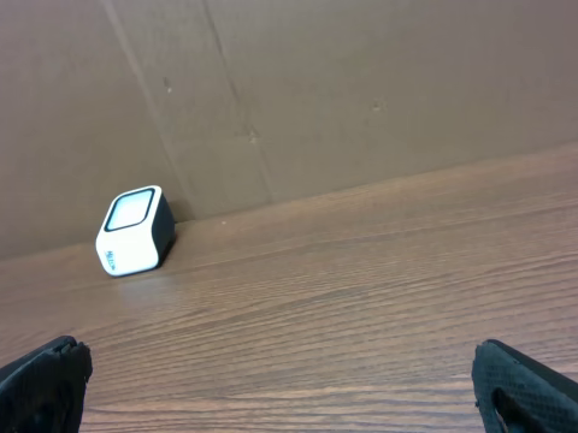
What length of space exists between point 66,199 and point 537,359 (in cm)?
75.3

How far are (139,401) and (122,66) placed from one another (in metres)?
0.474

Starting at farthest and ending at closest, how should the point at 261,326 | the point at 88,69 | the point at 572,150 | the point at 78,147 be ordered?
1. the point at 78,147
2. the point at 88,69
3. the point at 572,150
4. the point at 261,326

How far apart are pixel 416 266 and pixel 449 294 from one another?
0.180ft

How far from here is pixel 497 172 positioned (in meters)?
0.530

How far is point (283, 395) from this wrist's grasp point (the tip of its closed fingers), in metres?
0.241

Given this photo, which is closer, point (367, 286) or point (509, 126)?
point (367, 286)

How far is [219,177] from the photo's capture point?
2.140 ft

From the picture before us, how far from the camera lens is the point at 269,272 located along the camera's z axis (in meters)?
0.472

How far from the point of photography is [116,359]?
1.344ft

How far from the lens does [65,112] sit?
63.7 cm

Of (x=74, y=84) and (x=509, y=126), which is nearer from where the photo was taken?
(x=509, y=126)

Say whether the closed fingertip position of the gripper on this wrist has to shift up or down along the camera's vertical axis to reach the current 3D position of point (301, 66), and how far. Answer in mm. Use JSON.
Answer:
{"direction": "up", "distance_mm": 246}

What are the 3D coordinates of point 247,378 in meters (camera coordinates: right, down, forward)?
(-0.035, 0.139, 0.336)

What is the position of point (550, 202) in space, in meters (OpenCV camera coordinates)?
(0.294, -0.015, 0.434)

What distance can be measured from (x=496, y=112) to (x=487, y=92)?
33mm

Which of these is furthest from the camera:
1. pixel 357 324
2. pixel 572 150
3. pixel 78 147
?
pixel 78 147

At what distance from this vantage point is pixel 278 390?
0.315 meters

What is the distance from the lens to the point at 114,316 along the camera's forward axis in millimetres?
483

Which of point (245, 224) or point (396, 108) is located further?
point (245, 224)

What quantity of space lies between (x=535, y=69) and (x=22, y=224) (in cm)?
91.8

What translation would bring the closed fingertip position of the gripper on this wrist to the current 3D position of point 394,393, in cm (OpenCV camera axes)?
(7.7, 9.5, 18.9)

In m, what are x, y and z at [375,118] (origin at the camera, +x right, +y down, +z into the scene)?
(0.126, -0.143, 0.569)

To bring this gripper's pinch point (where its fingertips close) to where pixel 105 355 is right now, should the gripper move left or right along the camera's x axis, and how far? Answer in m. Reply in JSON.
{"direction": "left", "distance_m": 0.197}

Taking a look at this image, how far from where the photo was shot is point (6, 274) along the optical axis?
71.8cm

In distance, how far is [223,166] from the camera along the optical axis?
64.2cm

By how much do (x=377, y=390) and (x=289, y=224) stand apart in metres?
0.313
